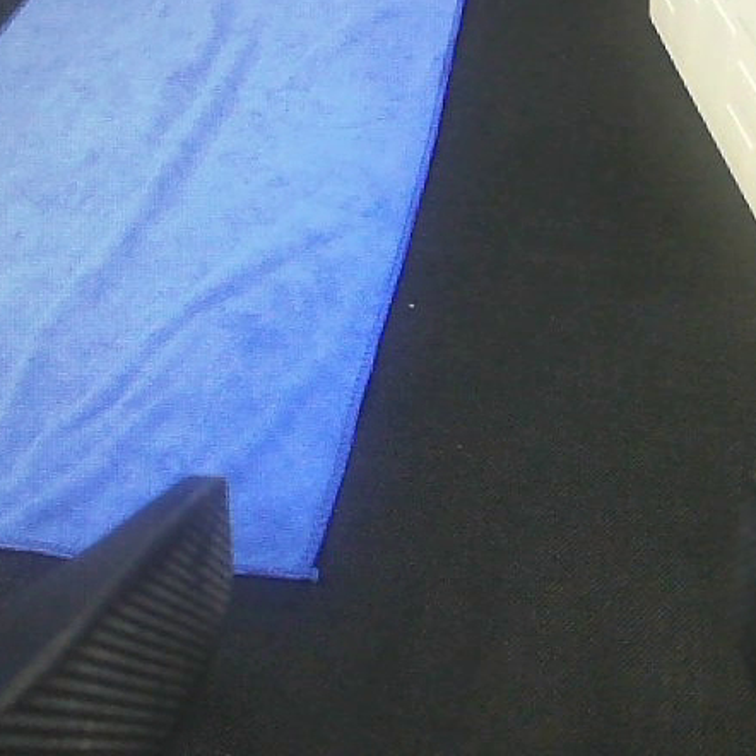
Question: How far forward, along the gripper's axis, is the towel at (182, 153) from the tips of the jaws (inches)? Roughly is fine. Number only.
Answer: 15

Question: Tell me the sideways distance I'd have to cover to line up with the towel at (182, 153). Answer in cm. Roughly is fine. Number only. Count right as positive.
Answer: -16

